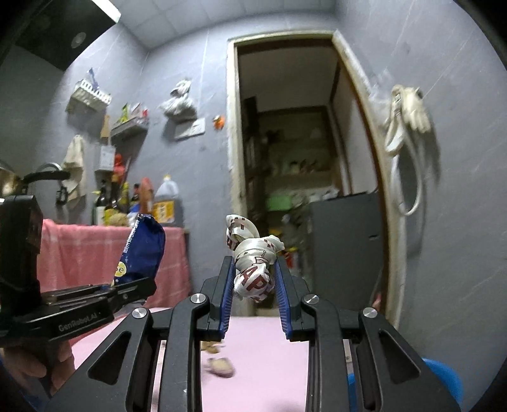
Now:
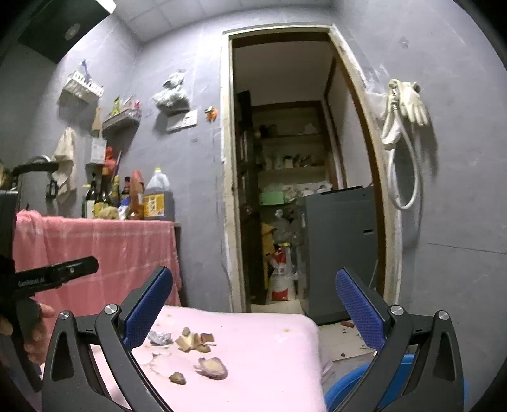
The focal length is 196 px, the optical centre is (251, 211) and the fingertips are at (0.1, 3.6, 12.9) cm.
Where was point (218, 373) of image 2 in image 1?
[226, 372]
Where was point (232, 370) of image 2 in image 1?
[240, 368]
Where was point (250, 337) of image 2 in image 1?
[256, 339]
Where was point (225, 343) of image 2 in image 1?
[234, 344]
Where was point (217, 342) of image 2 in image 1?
[226, 343]
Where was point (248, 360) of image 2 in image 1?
[254, 359]
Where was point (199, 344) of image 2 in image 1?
[207, 346]
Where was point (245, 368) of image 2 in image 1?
[252, 367]
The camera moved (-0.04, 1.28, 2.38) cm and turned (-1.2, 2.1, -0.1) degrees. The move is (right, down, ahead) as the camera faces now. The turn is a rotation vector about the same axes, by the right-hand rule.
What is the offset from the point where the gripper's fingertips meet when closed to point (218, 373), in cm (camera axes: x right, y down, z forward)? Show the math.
Same point in image 1: (226, 372)
Lens distortion: too large to triangulate
Estimated depth ≈ 19.3 cm
Right of the camera ≈ -4.5 cm
Down from the camera ≈ 22.0 cm
Offset = (right, down, depth) - fingertips = (-4.5, 22.0, 19.3) - (0.1, 3.6, 12.9) = (-4.6, 18.4, 6.4) cm
Between the fingers? no
